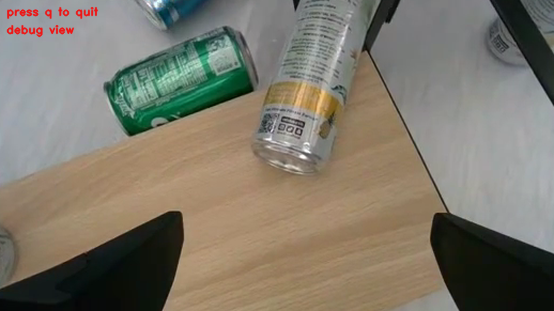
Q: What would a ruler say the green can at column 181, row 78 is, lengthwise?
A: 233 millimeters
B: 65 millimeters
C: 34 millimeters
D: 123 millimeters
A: D
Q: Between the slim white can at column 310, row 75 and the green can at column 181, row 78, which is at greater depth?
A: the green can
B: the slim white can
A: A
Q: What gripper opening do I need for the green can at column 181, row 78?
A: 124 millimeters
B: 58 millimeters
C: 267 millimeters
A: B
